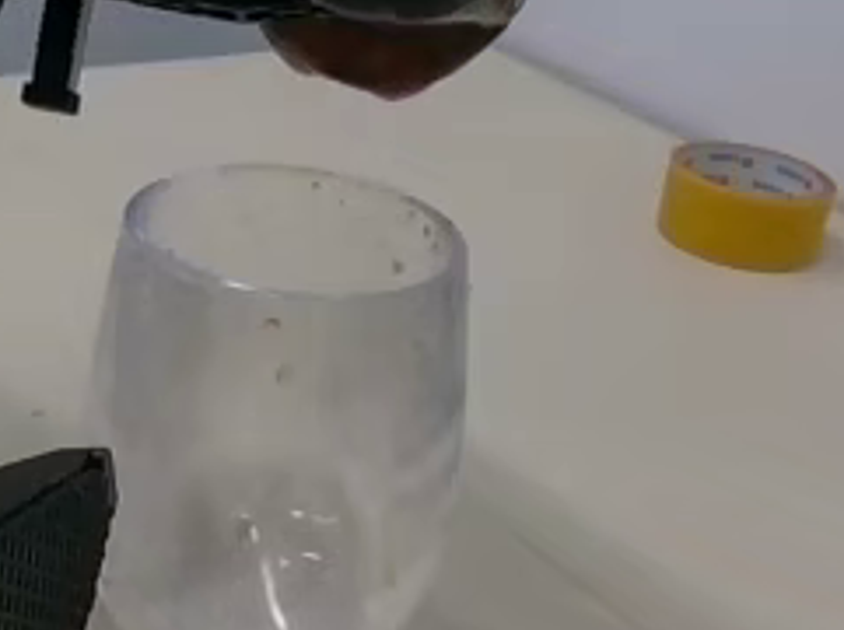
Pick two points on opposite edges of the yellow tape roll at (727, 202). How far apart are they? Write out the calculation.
Actual span ≈ 8.3 cm
Opposite edges: (663, 186), (823, 226)
Span in pixels = sqrt((823 - 663)^2 + (226 - 186)^2) = 165 px
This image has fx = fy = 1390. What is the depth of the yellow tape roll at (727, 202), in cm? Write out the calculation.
Depth = focal length * actual span / span in pixels = 1390 * 8.3 / 165 = 69.9 cm
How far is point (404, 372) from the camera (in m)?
0.233
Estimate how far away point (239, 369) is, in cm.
22.3
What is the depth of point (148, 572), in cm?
24.1
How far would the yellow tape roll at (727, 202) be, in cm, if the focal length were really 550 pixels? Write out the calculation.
Depth = focal length * actual span / span in pixels = 550 * 8.3 / 165 = 27.7 cm
